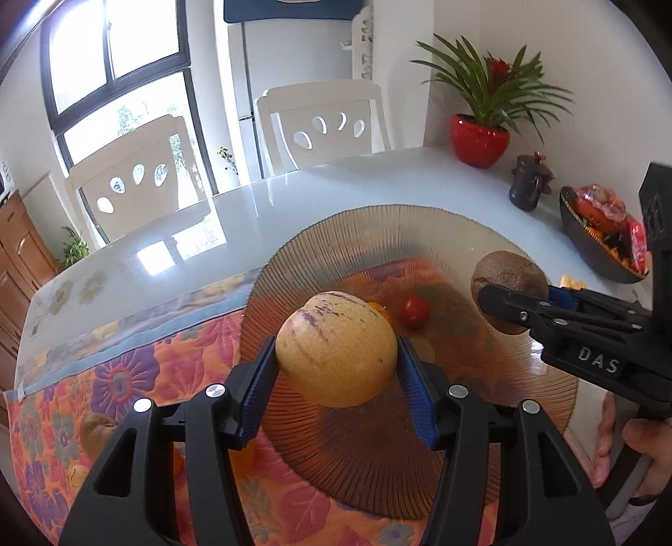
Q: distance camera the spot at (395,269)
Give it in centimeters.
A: 28.5 cm.
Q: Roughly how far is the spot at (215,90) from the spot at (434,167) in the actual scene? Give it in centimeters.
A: 145.7 cm.
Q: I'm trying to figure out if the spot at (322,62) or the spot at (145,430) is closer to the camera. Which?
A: The spot at (145,430).
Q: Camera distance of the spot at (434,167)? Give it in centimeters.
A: 51.5 cm.
